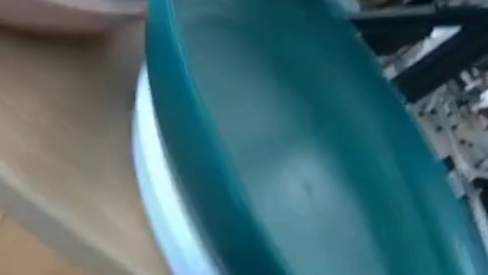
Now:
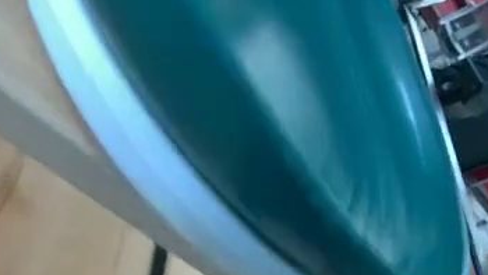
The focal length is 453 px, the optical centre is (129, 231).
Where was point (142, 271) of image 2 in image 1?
out of view
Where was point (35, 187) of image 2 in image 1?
out of view
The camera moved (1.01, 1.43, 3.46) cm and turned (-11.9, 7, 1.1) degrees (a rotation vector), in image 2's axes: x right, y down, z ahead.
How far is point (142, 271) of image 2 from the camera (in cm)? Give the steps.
In image 1: out of view, so can't triangulate
Estimated depth ≈ 31.1 cm
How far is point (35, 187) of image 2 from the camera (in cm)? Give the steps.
In image 1: out of view, so can't triangulate
Estimated depth ≈ 27.4 cm
